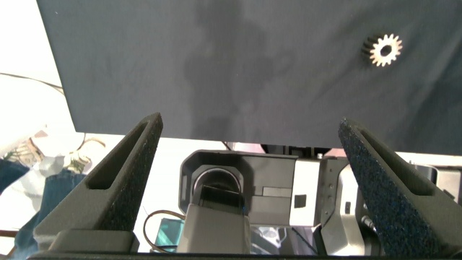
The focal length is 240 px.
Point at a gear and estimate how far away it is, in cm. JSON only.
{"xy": [382, 47], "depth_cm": 31.0}
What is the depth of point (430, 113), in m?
0.384
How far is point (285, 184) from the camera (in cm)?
47.5
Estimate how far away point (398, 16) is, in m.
0.314
